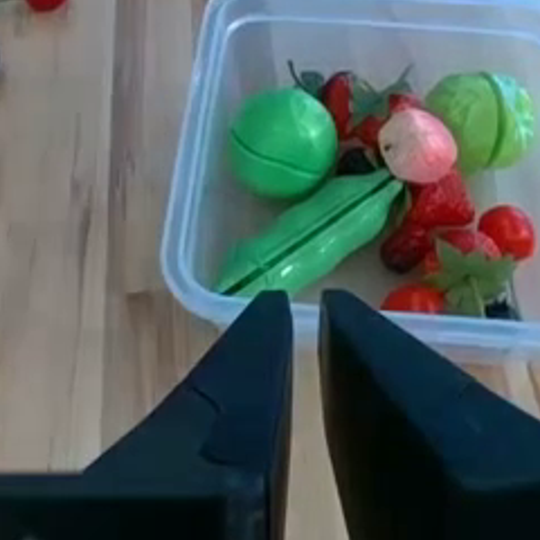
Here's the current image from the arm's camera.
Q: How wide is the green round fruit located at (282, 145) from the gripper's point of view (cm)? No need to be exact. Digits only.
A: 5
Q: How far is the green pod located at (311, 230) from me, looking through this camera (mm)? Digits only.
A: 338
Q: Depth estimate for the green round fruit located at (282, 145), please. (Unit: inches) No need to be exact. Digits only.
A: 14
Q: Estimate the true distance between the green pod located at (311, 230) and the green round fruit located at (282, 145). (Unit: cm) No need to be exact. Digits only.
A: 5
